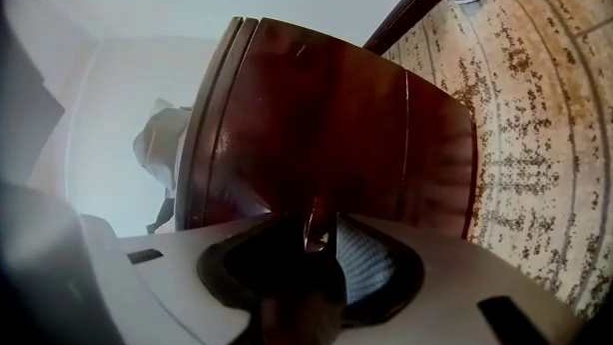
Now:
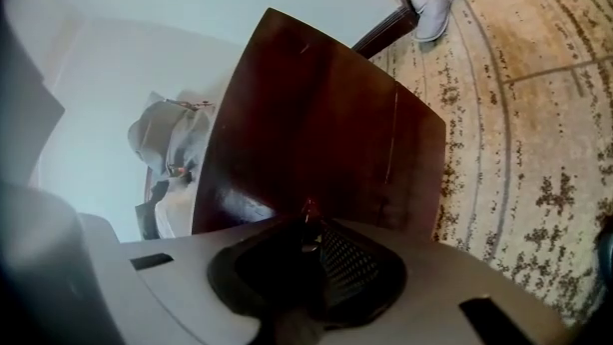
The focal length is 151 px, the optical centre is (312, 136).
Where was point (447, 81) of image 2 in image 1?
[510, 43]
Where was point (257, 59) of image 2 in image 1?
moved
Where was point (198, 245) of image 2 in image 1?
on the gripper
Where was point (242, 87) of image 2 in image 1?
moved
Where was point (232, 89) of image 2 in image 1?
moved
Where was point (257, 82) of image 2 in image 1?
moved
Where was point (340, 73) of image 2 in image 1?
moved
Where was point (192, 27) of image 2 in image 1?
[202, 33]
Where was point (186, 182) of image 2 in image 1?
hidden
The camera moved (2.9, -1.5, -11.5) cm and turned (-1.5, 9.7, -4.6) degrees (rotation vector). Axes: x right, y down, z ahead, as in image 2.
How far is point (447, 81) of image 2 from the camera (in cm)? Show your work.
In image 1: (510, 43)
Lens distortion: too large to triangulate
Depth ≈ 31.5 cm
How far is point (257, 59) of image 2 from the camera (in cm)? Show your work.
In image 1: it moved, so can't triangulate
Depth ≈ 12.7 cm
